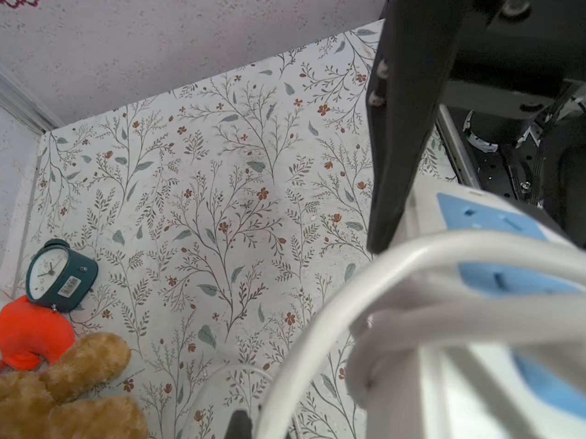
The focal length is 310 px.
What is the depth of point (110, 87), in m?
0.655
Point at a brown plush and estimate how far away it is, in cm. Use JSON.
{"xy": [23, 426], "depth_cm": 33.5}
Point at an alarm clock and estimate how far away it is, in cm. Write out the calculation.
Pixel: (62, 272)
Edges: (32, 260), (84, 295)
Span in pixels = sqrt((84 - 32)^2 + (295 - 260)^2) = 63 px
Physical span ≈ 9.4 cm
Distance from the camera = focal length * physical span / span in pixels = 310 * 9.4 / 63 = 46.3 cm
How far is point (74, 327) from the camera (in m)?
0.477
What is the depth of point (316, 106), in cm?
49.6
